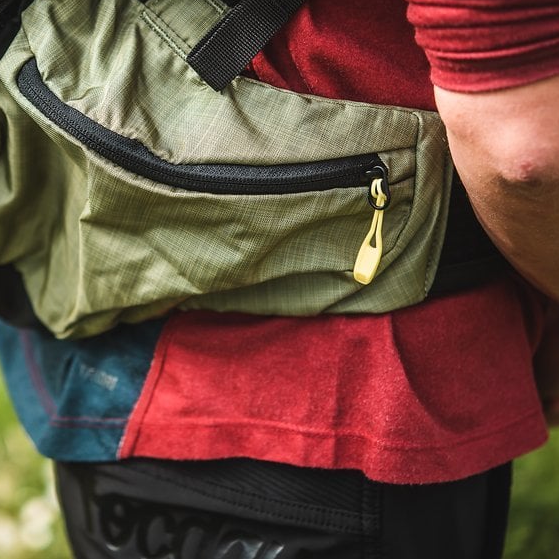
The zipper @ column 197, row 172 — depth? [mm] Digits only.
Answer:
656
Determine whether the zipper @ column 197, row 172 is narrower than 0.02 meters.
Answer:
Yes
